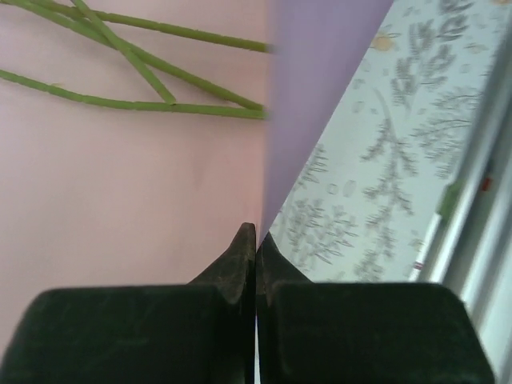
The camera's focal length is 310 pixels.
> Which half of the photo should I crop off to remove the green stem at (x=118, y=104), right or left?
left
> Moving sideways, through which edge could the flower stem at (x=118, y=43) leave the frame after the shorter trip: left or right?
left
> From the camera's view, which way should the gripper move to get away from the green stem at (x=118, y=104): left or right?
right
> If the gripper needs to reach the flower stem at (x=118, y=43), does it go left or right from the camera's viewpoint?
left
